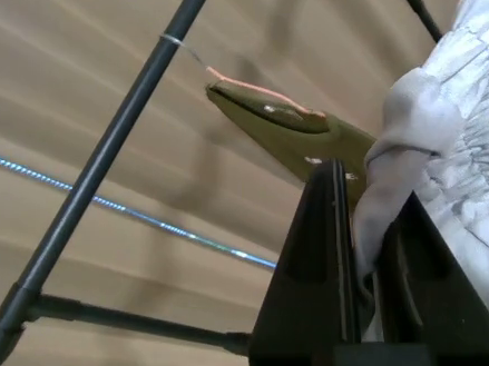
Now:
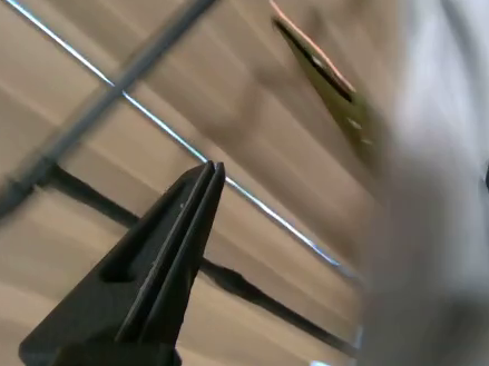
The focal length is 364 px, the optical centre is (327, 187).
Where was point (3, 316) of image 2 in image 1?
out of view
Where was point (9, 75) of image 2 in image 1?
out of view
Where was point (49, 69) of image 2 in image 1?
[1, 193]
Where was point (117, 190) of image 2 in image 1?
[103, 291]
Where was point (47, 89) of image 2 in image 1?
[4, 214]
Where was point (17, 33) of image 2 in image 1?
out of view
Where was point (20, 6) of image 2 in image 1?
out of view
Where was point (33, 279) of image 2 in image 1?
out of view
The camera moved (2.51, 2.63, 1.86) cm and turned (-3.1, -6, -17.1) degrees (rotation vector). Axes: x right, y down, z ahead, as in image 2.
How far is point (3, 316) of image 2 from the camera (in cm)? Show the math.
In image 1: out of view, so can't triangulate
Depth ≈ 61.6 cm
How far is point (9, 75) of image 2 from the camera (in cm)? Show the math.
In image 1: out of view, so can't triangulate
Depth ≈ 49.5 cm
